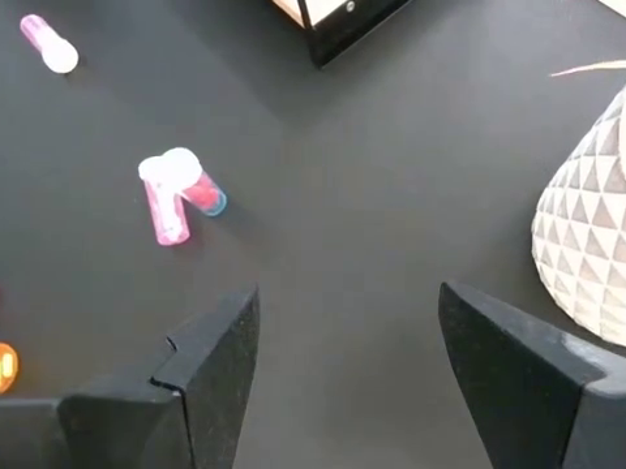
(1) If air were blown at the pink bottle seen at (172, 233) from the outside inward toward the photo's middle, which way would the pink bottle seen at (172, 233) be pushed, right or left?
Solution: right
(2) If the gripper's shell got scuffed by the pink bottle seen at (172, 233), which side, right or left in the camera's view, would the scuff least likely be on?
Solution: right
